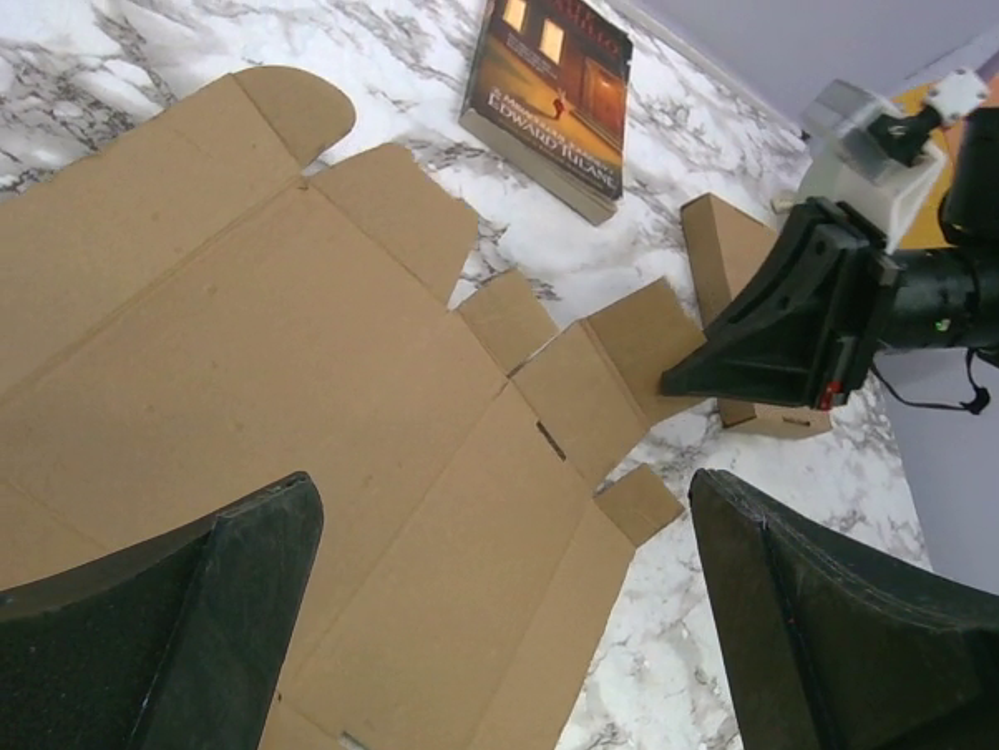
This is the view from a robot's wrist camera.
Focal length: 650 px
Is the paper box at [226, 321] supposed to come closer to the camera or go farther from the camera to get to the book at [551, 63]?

farther

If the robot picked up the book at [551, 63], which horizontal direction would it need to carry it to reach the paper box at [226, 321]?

left

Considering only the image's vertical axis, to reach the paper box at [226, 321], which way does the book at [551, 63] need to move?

down

